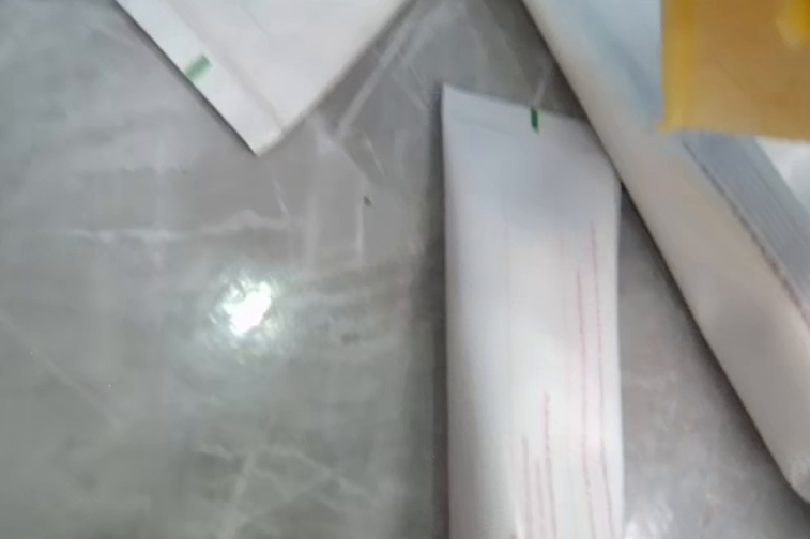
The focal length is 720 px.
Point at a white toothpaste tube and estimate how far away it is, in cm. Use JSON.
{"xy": [532, 200], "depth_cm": 16.9}
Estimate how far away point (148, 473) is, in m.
0.144
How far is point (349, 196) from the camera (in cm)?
16.9
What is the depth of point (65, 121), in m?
0.159
